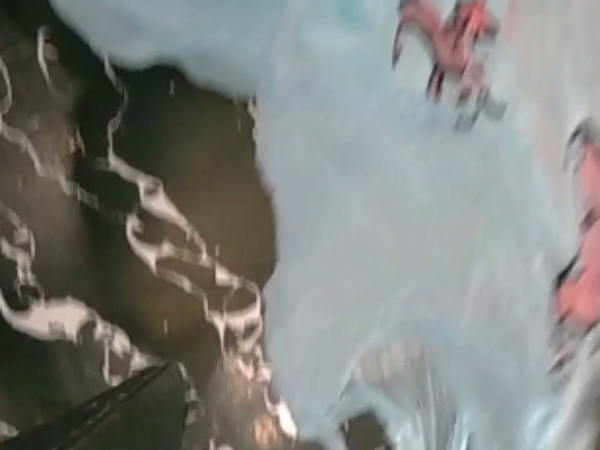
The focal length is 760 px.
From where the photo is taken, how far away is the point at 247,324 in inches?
13.74

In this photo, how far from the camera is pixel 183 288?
33.6 centimetres

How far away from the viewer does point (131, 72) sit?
324 millimetres

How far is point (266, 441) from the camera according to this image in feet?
1.166

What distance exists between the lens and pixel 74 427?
115 millimetres

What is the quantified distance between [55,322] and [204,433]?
0.267 feet

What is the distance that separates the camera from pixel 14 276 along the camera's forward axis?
30.6 cm

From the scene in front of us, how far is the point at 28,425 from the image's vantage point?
0.309 meters

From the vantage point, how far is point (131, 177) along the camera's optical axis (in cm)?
32.5

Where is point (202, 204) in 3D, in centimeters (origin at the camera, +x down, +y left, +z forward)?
(-0.8, 4.1, 33.8)

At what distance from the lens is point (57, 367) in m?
0.314

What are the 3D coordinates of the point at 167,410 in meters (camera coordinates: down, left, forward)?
(0.035, 0.025, 0.146)

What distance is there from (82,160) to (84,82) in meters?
0.030

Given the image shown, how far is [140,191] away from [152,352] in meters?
0.068

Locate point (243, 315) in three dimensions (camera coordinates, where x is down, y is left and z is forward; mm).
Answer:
(41, 25, 348)

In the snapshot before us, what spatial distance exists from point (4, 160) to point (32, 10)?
0.057m
